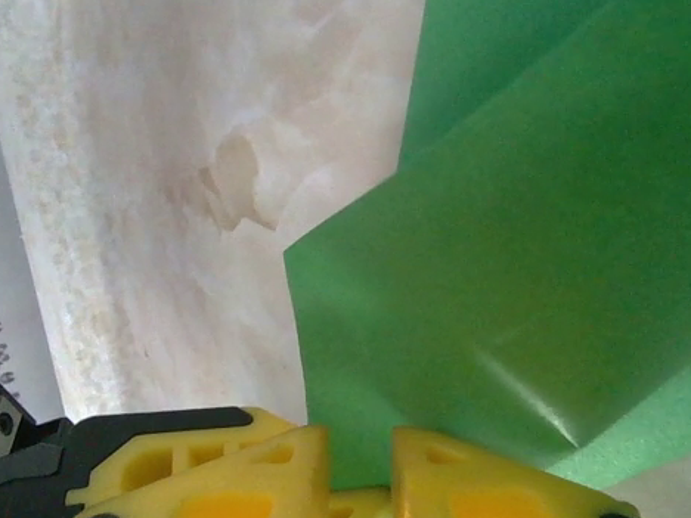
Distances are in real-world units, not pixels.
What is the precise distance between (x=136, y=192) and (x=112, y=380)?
0.603 ft

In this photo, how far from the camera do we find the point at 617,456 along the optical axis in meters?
0.079

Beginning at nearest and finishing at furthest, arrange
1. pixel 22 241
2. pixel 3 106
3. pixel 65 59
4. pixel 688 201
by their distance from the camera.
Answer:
pixel 688 201
pixel 65 59
pixel 3 106
pixel 22 241

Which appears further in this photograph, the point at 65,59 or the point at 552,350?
the point at 65,59

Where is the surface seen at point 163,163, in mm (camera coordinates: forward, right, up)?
(209, -66, 35)

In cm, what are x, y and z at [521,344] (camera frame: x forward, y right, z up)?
(7.7, 2.4, -1.1)

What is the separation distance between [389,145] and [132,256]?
19.7 cm

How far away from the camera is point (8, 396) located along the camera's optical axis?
0.154 metres

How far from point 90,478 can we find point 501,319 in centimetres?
9.3

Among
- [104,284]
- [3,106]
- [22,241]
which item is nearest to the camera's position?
[104,284]

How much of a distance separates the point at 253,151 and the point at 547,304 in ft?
0.324

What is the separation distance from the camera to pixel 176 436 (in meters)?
0.131

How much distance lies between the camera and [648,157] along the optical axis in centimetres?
6.1

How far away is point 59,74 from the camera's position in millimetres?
309

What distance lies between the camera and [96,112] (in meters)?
0.265

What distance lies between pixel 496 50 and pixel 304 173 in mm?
62

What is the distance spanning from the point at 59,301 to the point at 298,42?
436 millimetres

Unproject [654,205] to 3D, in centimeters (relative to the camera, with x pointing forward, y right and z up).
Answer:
(6.1, 3.3, 0.6)

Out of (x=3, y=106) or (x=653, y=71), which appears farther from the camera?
(x=3, y=106)

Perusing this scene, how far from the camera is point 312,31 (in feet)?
0.388

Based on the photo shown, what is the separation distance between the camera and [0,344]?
2.109 ft

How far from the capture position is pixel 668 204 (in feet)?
0.198

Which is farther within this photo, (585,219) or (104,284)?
(104,284)
